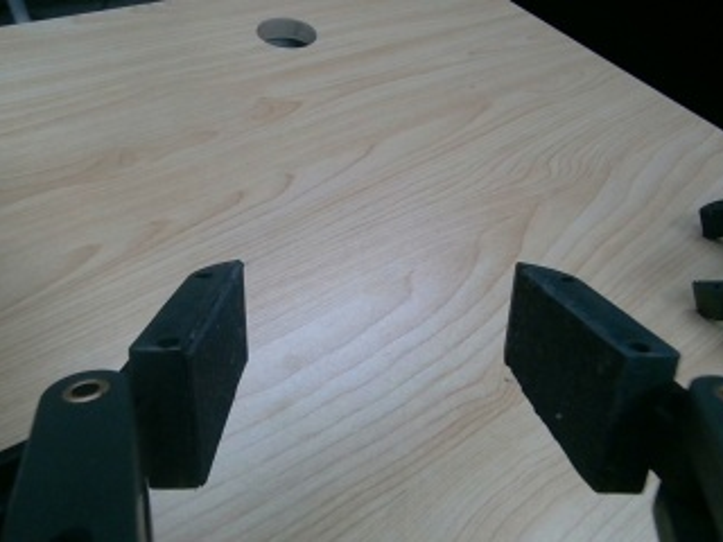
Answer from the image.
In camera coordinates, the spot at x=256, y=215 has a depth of 273 millimeters.
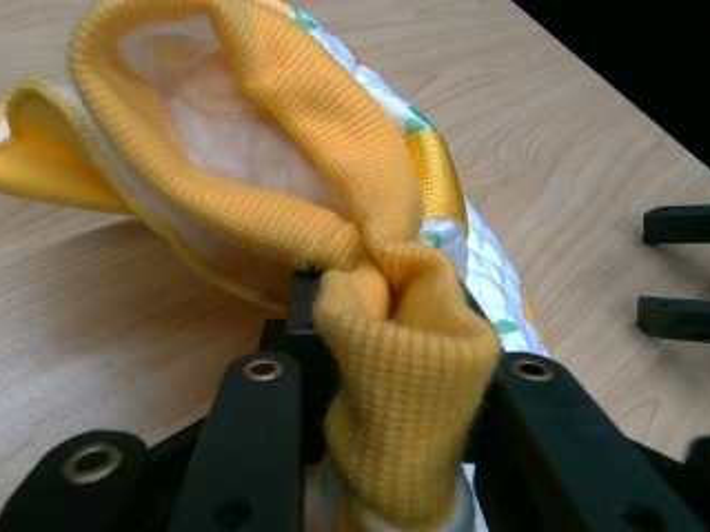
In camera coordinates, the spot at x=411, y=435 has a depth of 64 millimeters.
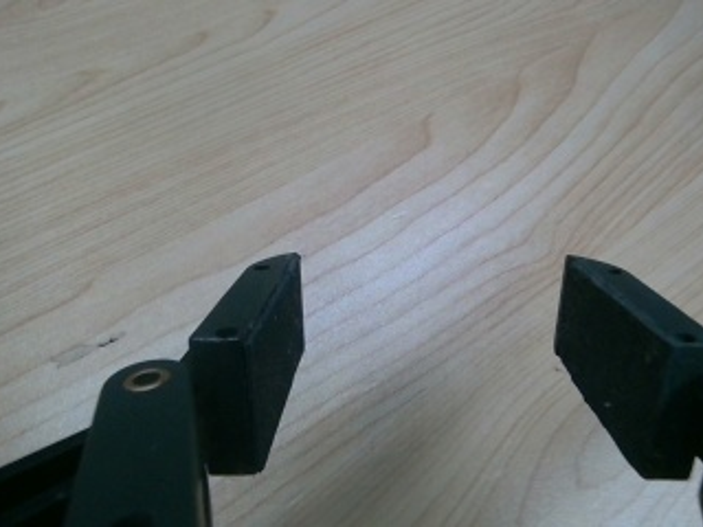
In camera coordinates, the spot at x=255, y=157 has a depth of 177 millimeters.
